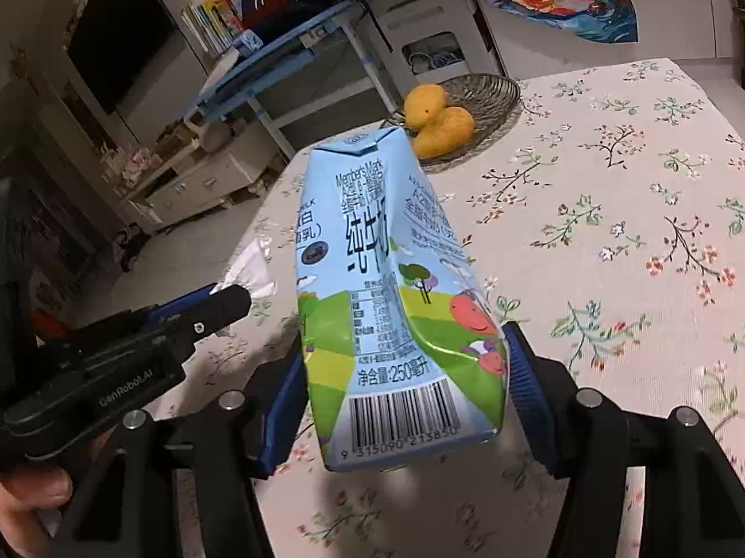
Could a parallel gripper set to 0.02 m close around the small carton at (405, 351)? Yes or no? No
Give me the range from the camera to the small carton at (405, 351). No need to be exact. ~9 cm
